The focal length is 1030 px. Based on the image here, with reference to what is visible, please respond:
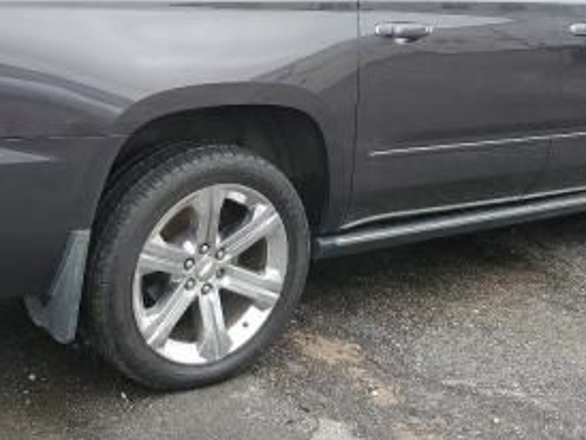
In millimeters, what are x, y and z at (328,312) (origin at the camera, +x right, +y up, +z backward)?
(134, -356, -4056)

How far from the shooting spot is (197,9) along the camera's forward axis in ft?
9.89

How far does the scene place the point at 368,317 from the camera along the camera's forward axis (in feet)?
13.2

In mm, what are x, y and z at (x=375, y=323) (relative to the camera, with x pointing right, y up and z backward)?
(309, -389, -3984)

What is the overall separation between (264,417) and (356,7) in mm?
1348

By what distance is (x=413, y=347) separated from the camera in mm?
3812

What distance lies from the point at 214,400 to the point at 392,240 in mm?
913

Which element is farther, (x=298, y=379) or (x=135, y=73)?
(x=298, y=379)

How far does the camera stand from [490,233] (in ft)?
16.7

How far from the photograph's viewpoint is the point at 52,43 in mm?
2729

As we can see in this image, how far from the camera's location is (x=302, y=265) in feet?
11.5

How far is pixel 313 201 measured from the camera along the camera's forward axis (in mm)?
3621

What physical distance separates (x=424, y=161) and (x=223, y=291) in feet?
2.93

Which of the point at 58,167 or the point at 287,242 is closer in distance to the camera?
the point at 58,167

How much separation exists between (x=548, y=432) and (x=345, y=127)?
115 centimetres

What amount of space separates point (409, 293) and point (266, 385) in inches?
40.6

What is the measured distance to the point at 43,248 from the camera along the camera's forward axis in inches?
114

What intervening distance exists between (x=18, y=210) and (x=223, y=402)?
961 mm

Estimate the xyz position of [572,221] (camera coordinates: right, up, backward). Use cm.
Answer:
(143, 0, -539)

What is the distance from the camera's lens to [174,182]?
10.1 ft

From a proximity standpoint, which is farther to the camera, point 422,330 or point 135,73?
point 422,330
